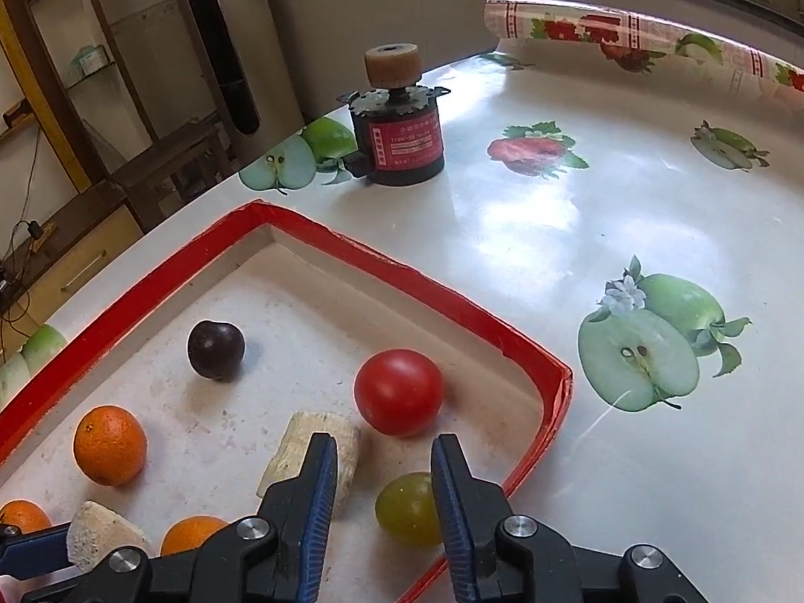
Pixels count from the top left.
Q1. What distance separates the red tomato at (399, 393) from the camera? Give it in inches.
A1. 5.8 inches.

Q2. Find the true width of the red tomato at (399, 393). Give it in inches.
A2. 1.3 inches.

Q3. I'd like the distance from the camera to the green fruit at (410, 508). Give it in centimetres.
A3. 12.9 centimetres.

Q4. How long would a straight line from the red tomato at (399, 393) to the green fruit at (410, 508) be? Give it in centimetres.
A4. 4.0 centimetres.

